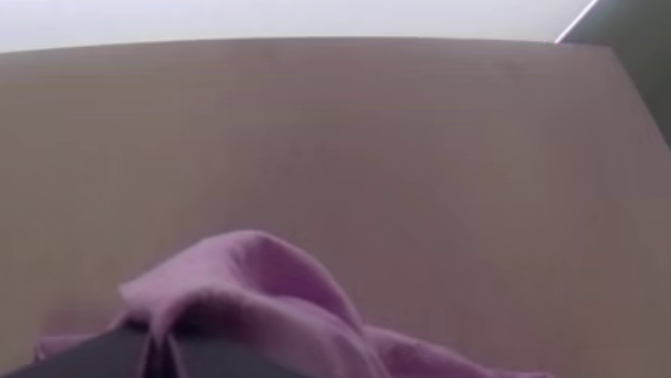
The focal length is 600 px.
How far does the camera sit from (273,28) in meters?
0.821

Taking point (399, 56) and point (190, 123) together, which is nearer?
point (190, 123)

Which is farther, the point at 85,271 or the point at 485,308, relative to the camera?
the point at 485,308

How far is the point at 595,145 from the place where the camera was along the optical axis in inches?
25.47

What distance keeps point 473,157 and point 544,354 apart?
0.178 metres

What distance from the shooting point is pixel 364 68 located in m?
0.508

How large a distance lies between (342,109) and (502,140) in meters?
0.179

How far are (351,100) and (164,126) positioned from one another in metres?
0.162

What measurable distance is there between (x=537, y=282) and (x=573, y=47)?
395 mm

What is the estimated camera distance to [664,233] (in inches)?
25.54

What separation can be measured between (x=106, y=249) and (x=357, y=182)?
192mm

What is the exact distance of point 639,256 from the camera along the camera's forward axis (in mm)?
594

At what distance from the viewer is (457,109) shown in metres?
0.542

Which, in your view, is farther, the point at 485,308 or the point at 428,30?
the point at 428,30

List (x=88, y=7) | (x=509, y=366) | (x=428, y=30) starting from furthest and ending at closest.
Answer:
(x=428, y=30) → (x=88, y=7) → (x=509, y=366)

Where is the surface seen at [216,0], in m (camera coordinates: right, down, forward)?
(-0.145, -0.242, 0.727)

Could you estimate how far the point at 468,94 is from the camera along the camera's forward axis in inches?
22.15

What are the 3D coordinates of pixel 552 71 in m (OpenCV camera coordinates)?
(0.269, -0.134, 0.677)

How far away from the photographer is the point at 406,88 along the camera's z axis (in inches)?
20.50

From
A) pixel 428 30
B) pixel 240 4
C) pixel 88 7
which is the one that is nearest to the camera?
pixel 88 7

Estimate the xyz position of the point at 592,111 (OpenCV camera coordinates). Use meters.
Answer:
(0.323, -0.090, 0.682)

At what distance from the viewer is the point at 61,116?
34.8 cm

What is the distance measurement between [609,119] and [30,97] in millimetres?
653
